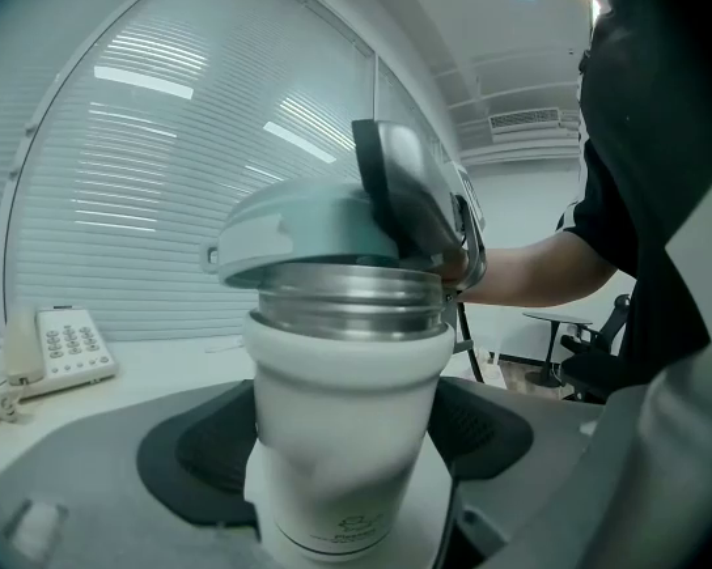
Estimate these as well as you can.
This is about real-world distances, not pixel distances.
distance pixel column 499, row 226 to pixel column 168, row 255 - 358.5 centimeters
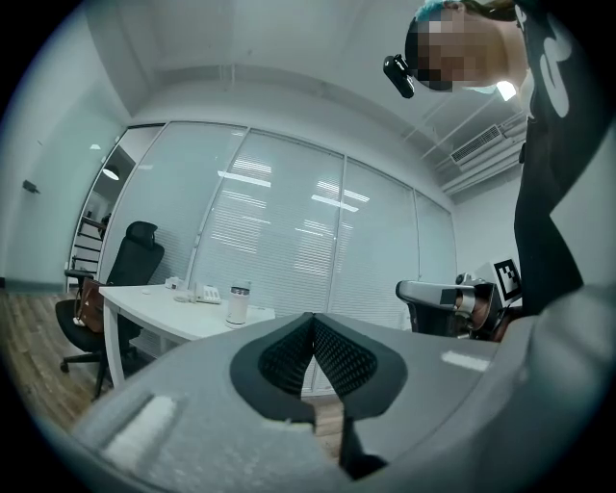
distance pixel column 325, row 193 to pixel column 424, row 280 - 160.5 centimeters
